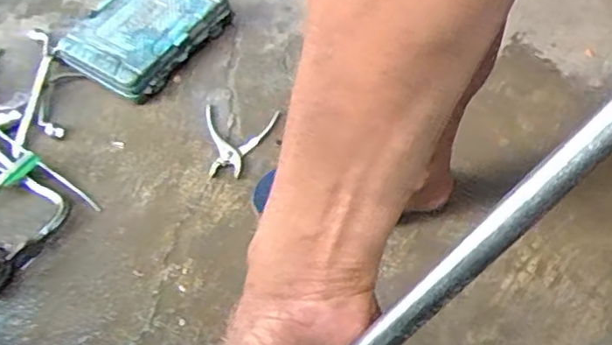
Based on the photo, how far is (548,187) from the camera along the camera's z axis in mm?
231

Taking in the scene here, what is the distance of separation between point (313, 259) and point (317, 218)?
2.0 cm

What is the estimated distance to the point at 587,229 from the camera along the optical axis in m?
0.819

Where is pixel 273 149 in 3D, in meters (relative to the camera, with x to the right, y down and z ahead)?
(-0.048, -0.034, 0.929)

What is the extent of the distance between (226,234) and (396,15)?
25.70 inches

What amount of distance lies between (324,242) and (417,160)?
58 mm

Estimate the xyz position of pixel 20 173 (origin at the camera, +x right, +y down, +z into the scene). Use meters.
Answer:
(-0.397, 0.002, 0.905)

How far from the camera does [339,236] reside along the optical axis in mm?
294

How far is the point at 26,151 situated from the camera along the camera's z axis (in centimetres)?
92.7

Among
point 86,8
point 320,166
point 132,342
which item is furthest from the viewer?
point 86,8

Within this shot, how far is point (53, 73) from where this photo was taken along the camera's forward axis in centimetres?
100.9

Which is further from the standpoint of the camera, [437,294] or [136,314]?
[136,314]

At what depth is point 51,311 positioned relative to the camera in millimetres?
827

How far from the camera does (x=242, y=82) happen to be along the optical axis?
3.243ft

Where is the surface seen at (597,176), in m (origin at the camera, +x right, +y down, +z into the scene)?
(0.432, 0.006, 0.886)

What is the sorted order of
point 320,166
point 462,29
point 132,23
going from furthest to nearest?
1. point 132,23
2. point 320,166
3. point 462,29

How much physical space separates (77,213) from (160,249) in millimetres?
138

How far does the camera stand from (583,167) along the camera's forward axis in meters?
0.225

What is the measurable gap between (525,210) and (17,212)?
2.742 feet

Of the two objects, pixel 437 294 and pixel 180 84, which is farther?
pixel 180 84

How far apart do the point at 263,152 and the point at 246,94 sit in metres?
0.115

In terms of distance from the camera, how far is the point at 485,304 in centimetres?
76.6

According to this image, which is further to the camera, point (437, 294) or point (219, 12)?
point (219, 12)
